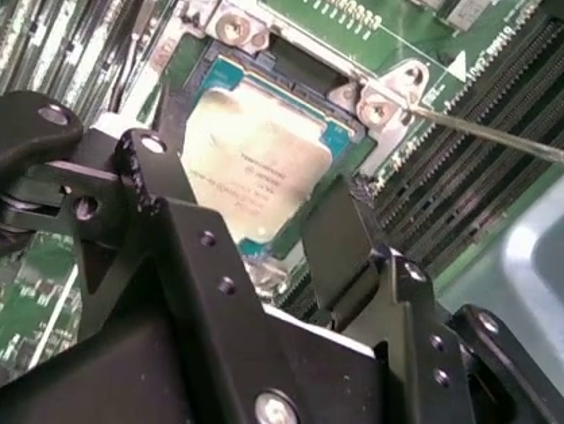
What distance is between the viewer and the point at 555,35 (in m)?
0.150

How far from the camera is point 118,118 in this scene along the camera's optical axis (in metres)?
0.122

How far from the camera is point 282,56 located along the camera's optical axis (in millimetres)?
144

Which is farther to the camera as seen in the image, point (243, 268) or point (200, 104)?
point (200, 104)

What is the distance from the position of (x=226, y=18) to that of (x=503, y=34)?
0.076 meters

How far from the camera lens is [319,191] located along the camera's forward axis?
6.68 inches

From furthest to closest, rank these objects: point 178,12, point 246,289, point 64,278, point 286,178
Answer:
point 64,278
point 286,178
point 178,12
point 246,289

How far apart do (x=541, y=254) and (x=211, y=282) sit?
13.8cm

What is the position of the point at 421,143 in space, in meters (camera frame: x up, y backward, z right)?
(0.021, -0.166, 0.042)

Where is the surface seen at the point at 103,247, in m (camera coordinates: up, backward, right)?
(-0.007, -0.105, -0.036)

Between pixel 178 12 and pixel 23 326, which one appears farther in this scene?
pixel 23 326

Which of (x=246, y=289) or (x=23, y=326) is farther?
(x=23, y=326)

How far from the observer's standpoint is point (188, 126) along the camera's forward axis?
14.5 cm

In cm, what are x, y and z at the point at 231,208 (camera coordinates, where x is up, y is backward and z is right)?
(0.1, -16.2, -1.6)

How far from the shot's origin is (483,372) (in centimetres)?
11.1

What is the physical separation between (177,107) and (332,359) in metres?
0.076

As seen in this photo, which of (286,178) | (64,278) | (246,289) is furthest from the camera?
(64,278)

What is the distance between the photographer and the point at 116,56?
5.45 inches

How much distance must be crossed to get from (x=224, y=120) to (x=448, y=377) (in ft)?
0.286

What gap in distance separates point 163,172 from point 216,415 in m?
0.053

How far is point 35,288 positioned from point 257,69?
11.2 centimetres

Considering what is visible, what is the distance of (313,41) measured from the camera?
0.139 metres

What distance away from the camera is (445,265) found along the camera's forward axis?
19.2cm
